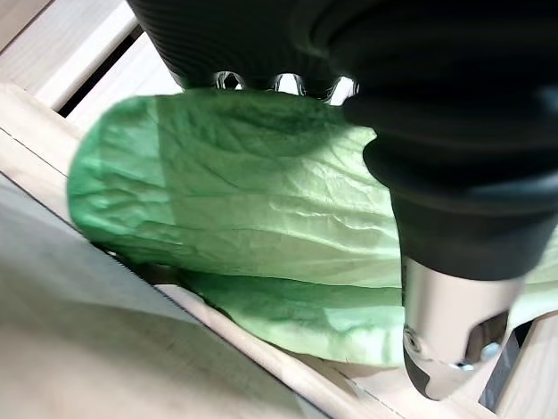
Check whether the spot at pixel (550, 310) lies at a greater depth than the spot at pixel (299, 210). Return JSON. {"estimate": true}
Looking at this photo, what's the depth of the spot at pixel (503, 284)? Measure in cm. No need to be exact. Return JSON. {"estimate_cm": 5}
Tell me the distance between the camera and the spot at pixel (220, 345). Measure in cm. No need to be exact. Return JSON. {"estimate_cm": 12}
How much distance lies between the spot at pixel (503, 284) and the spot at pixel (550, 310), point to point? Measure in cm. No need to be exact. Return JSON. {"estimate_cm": 14}
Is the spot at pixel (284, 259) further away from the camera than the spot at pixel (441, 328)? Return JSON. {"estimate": true}
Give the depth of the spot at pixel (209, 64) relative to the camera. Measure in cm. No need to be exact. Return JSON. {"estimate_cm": 9}
